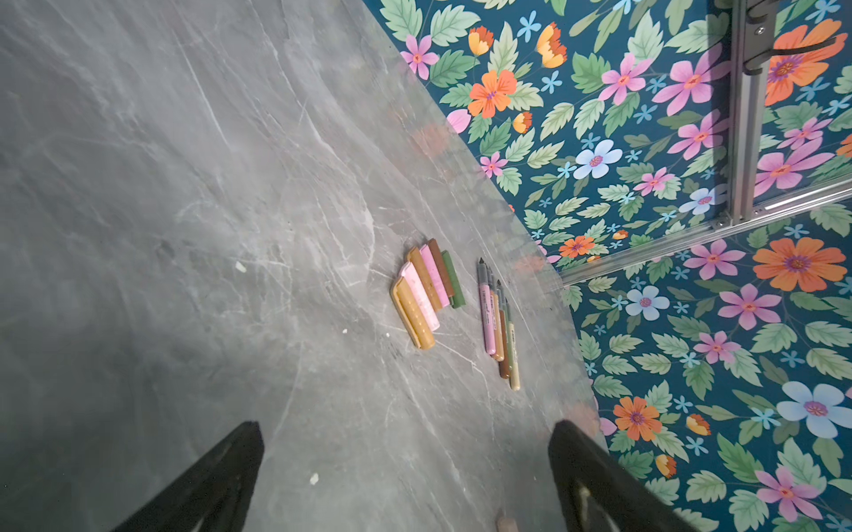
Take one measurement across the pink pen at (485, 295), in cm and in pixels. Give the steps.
True size ≈ 12.0 cm
Edges: (482, 258), (491, 355)
Size in the image = √((491 − 482)² + (355 − 258)²) = 97 px
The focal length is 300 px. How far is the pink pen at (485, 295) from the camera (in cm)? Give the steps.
Distance = focal length × true size / size in the image = 300 × 12.0 / 97 = 37.1 cm
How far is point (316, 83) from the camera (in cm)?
25.1
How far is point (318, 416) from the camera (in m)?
0.16
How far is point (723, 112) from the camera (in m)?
0.53
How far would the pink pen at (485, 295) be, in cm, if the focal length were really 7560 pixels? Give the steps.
Distance = focal length × true size / size in the image = 7560 × 12.0 / 97 = 935.3 cm
